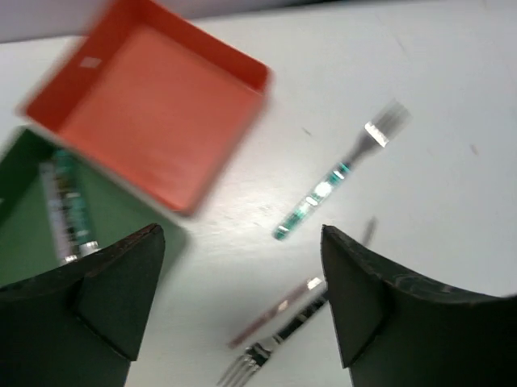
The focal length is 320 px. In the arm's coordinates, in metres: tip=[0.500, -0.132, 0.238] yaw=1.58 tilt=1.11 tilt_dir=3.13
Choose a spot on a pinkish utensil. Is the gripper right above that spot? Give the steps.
Pinkish utensil: pixel (270, 315)
Going straight down, the gripper lands at: (242, 254)
Offset right in the picture ≈ 0.031 m
Offset up in the picture ≈ -0.066 m
Picture right, in the arm's axes = (cos(yaw), sin(yaw)) = (cos(1.58), sin(1.58)) = (-0.009, 1.000)
Picture up, in the arm's axes = (-sin(yaw), cos(yaw)) = (-1.000, -0.009)
Move = offset right × picture right + offset up × picture up = 0.031 × (-0.009, 1.000) + (-0.066) × (-1.000, -0.009) = (0.066, 0.032) m
New position = tip + move = (0.500, -0.132) + (0.066, 0.032) = (0.566, -0.100) m
Distance to move = √(0.066² + 0.032²) = 0.073 m
Lined up (within 0.02 m)? 0.073 ≥ 0.02, so no
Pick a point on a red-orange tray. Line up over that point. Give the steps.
Red-orange tray: pixel (153, 105)
Going straight down, the gripper lands at: (242, 254)
Offset right in the picture ≈ -0.110 m
Offset up in the picture ≈ 0.180 m
Picture right, in the arm's axes = (cos(yaw), sin(yaw)) = (cos(1.58), sin(1.58)) = (-0.009, 1.000)
Picture up, in the arm's axes = (-sin(yaw), cos(yaw)) = (-1.000, -0.009)
Move = offset right × picture right + offset up × picture up = -0.110 × (-0.009, 1.000) + 0.180 × (-1.000, -0.009) = (-0.179, -0.112) m
New position = tip + move = (0.500, -0.132) + (-0.179, -0.112) = (0.321, -0.244) m
Distance to move = √((-0.179)² + (-0.112)²) = 0.211 m
Lined up already (within 0.02 m)? 0.211 ≥ 0.02, so no
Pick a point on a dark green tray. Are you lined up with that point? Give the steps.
Dark green tray: pixel (28, 209)
Going straight down, the gripper lands at: (242, 254)
Offset right in the picture ≈ -0.250 m
Offset up in the picture ≈ 0.050 m
Picture right, in the arm's axes = (cos(yaw), sin(yaw)) = (cos(1.58), sin(1.58)) = (-0.009, 1.000)
Picture up, in the arm's axes = (-sin(yaw), cos(yaw)) = (-1.000, -0.009)
Move = offset right × picture right + offset up × picture up = -0.250 × (-0.009, 1.000) + 0.050 × (-1.000, -0.009) = (-0.048, -0.250) m
New position = tip + move = (0.500, -0.132) + (-0.048, -0.250) = (0.452, -0.382) m
Distance to move = √((-0.048)² + (-0.250)²) = 0.255 m
Lined up (within 0.02 m)? 0.255 ≥ 0.02, so no
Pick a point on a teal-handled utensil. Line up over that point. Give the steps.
Teal-handled utensil: pixel (76, 209)
Going straight down, the gripper lands at: (242, 254)
Offset right in the picture ≈ -0.194 m
Offset up in the picture ≈ 0.051 m
Picture right, in the arm's axes = (cos(yaw), sin(yaw)) = (cos(1.58), sin(1.58)) = (-0.009, 1.000)
Picture up, in the arm's axes = (-sin(yaw), cos(yaw)) = (-1.000, -0.009)
Move = offset right × picture right + offset up × picture up = -0.194 × (-0.009, 1.000) + 0.051 × (-1.000, -0.009) = (-0.049, -0.194) m
New position = tip + move = (0.500, -0.132) + (-0.049, -0.194) = (0.451, -0.326) m
Distance to move = √((-0.049)² + (-0.194)²) = 0.200 m
Lined up already (within 0.02 m)? 0.200 ≥ 0.02, so no
